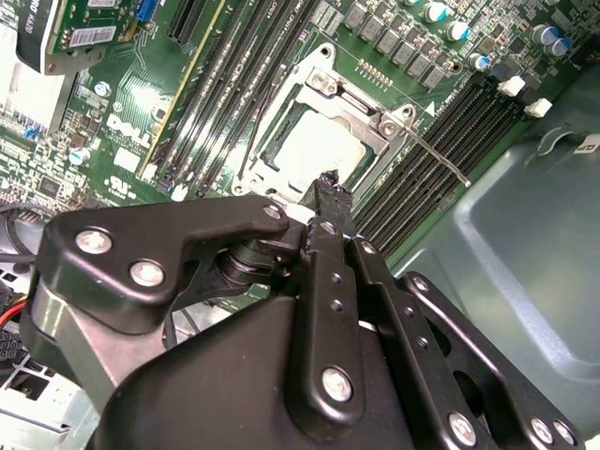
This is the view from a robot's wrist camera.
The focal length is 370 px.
Compute the depth of point (93, 96) in camera coordinates.
1) 106 millimeters 2) 206 millimeters
=> 2) 206 millimeters
depth from camera for point (523, 191)
1) 84 millimeters 2) 198 millimeters 3) 129 millimeters
=> 2) 198 millimeters
what is the distance from camera to point (548, 131) minus the distance to point (534, 416)
1) 116 millimeters 2) 71 millimeters 3) 190 millimeters 4) 311 millimeters
=> 1) 116 millimeters
From where this photo was taken, how far away is point (329, 292)?
1) 43 millimeters 2) 21 millimeters 3) 87 millimeters
=> 3) 87 millimeters
how far between point (548, 131) and point (534, 416)
1) 170 millimeters 2) 262 millimeters
=> 1) 170 millimeters
Need depth of point (212, 280) from the camera.
1) 23 millimeters 2) 11 millimeters 3) 106 millimeters 4) 49 millimeters
=> 3) 106 millimeters
How far does point (93, 96) sit from point (41, 304)?
1) 292 millimeters 2) 487 millimeters 3) 815 millimeters 4) 174 millimeters
=> 4) 174 millimeters
